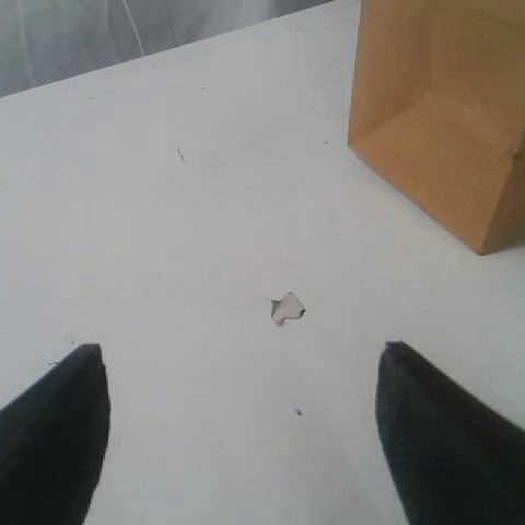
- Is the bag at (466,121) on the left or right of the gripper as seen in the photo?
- right
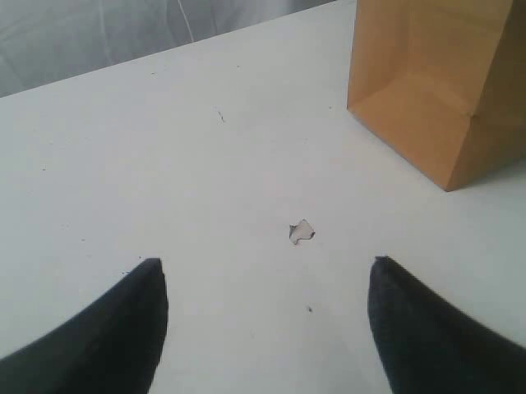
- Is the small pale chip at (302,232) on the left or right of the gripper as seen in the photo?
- right
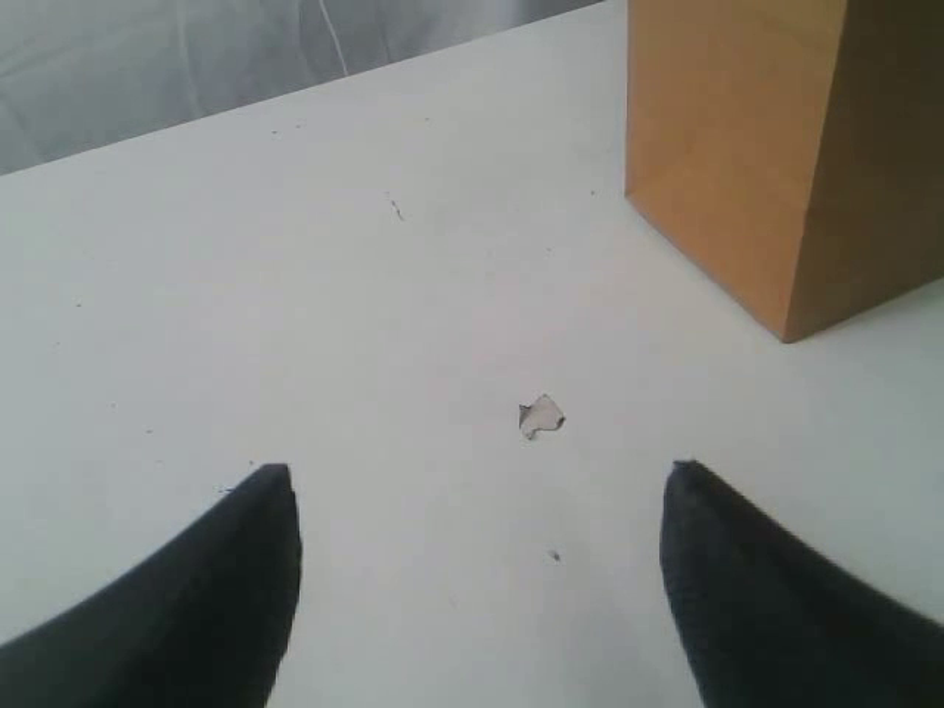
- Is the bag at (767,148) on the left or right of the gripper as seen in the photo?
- right
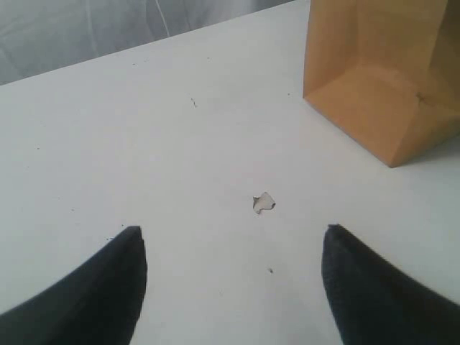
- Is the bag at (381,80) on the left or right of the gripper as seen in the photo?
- right
